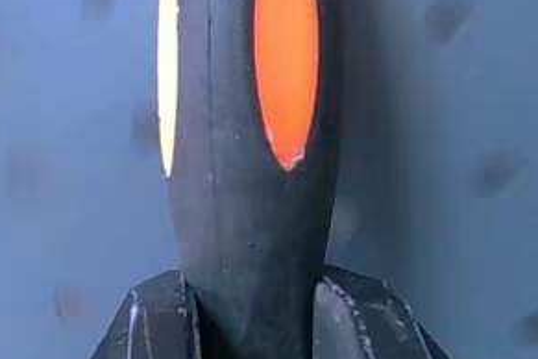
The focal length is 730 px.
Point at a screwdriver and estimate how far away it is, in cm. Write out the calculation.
Location: (248, 56)
Edges: (176, 235), (326, 235)
Size in the image = 326 - 176 = 150 px
Real size: about 1.8 cm
Depth = focal length * real size / size in the image = 730 * 1.8 / 150 = 8.8 cm
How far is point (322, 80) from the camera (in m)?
0.085
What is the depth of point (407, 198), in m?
0.109
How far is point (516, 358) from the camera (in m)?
0.113
